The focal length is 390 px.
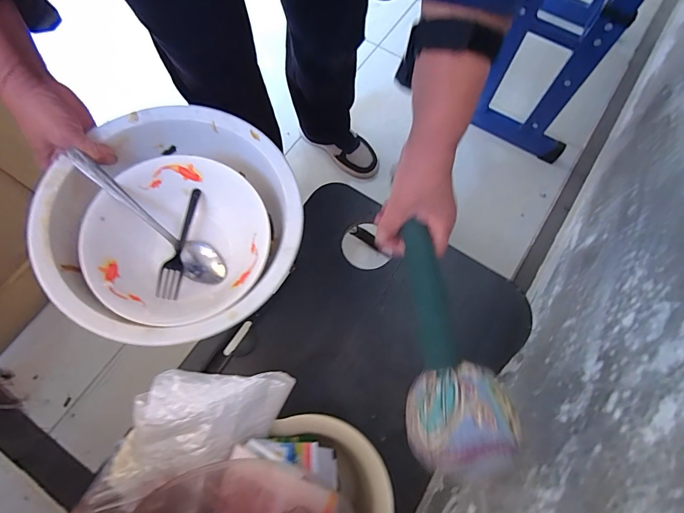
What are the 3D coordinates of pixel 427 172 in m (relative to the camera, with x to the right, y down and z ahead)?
(0.071, -0.069, 0.320)

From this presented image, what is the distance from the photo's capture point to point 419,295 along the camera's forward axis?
0.552 meters

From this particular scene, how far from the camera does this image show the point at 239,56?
56.0 cm

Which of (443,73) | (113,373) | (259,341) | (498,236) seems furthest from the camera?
(498,236)

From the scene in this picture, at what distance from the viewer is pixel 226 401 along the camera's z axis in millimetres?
350

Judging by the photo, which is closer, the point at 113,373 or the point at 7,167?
the point at 7,167

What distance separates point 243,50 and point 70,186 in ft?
1.093

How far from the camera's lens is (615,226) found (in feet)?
1.796

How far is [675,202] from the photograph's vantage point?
1.402ft

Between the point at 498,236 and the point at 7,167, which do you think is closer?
the point at 7,167

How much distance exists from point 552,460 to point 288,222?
340mm

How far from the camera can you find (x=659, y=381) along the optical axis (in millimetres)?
302

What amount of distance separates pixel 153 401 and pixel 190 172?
0.211m

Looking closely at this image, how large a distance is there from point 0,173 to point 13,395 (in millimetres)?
436

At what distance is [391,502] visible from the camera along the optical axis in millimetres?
383

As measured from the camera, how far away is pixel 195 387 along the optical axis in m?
0.346

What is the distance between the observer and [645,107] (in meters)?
0.724

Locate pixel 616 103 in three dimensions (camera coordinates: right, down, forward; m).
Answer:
(0.633, -0.354, 0.897)

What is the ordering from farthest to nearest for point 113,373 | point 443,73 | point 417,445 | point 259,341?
point 113,373, point 259,341, point 443,73, point 417,445

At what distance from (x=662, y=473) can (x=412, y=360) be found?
305 millimetres

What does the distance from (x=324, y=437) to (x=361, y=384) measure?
0.460 ft

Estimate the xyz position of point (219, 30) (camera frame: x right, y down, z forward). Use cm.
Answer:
(-16.4, -30.3, 52.1)

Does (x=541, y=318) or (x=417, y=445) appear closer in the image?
(x=417, y=445)
